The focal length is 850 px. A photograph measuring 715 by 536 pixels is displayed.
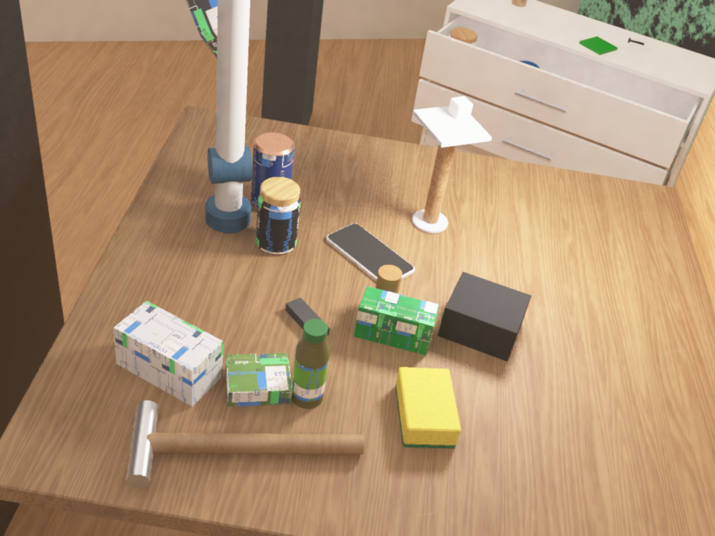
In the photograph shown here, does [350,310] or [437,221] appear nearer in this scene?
[350,310]

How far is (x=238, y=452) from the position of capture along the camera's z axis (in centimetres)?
102.9

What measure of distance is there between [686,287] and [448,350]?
1.508ft

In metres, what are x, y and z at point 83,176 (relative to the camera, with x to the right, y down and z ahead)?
(-0.976, -0.327, 3.011)

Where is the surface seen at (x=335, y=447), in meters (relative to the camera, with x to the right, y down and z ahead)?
(-0.027, 0.222, 1.043)

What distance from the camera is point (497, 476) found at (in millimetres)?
1065

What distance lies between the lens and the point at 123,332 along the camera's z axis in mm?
1079

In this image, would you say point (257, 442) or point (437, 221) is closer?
point (257, 442)

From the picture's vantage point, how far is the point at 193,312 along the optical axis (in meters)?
1.220

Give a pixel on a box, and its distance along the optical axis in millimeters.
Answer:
(395, 320), 1182 millimeters

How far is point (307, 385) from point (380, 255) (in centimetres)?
34.1

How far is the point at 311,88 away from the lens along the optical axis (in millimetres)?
3337

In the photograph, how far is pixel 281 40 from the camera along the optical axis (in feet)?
9.844

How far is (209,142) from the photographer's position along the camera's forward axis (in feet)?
5.121

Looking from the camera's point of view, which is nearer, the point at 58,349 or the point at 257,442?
the point at 257,442

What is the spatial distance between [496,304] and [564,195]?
436mm

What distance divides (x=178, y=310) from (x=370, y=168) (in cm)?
50.6

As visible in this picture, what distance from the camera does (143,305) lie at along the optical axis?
3.674 ft
